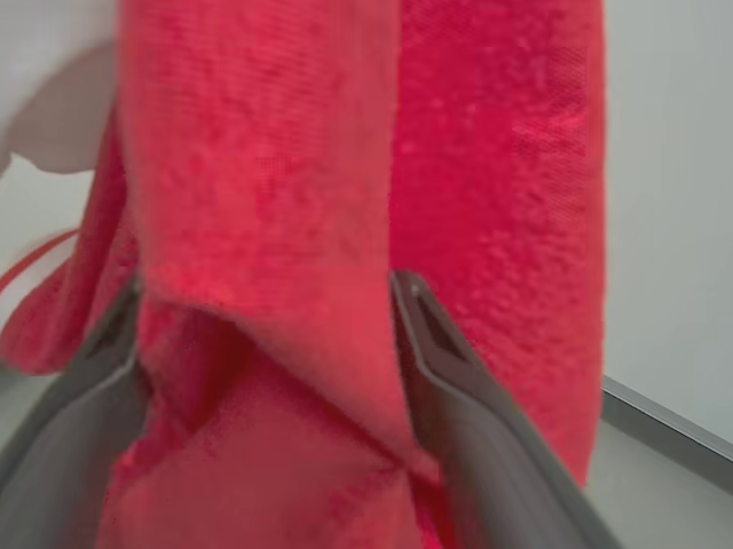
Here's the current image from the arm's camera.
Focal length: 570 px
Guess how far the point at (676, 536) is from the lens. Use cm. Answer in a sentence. It's about 63.4cm away.
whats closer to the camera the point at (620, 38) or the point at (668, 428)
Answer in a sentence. Pretty sure it's the point at (620, 38).
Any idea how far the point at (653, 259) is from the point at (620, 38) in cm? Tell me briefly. 20.7cm or so.
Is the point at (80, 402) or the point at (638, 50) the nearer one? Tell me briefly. the point at (80, 402)
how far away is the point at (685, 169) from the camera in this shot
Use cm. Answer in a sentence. Its depth is about 52.7cm.
